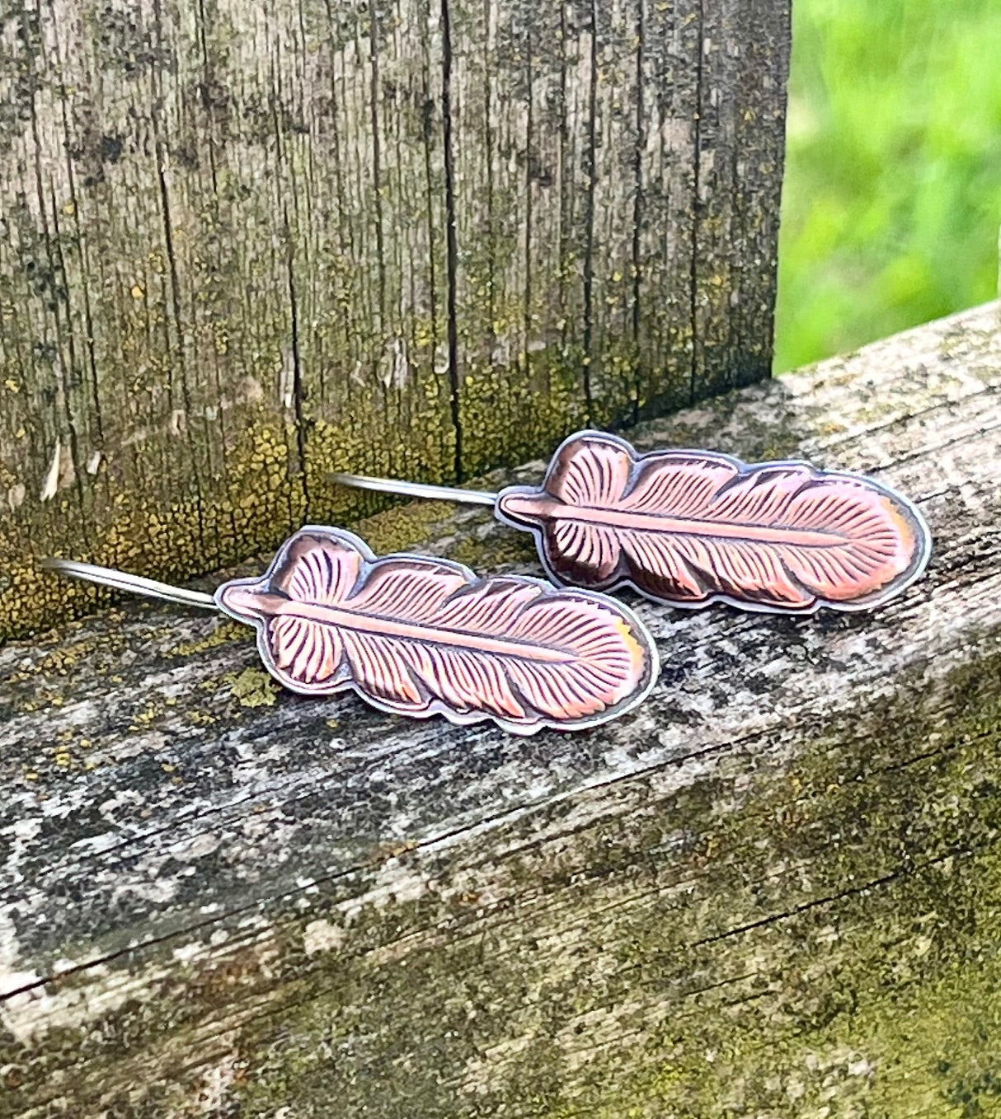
[request] Hey, how wide's the copper feather earring located at (425,632) (m)? Roughly is fine. Answer in JSON.
[reply] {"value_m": 0.01}
[request] Estimate the physical length of the copper feather earring located at (425,632) from the picture. Use m. Roughly is fine. Answer in JSON.
[reply] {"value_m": 0.05}
[request] how far away is the copper feather earring located at (425,632) from the silver ear wire located at (130,582)
Use m. Roughly is fine. Answer in JSON.
[reply] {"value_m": 0.02}
[request] From this vantage point, how far off is the silver ear wire located at (130,582) (m)? Roughly is fine. Answer in JSON.
[reply] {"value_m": 0.17}
[request] The copper feather center shaft located at (665,524) length (m)? Roughly is fine. Answer in JSON.
[reply] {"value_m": 0.03}
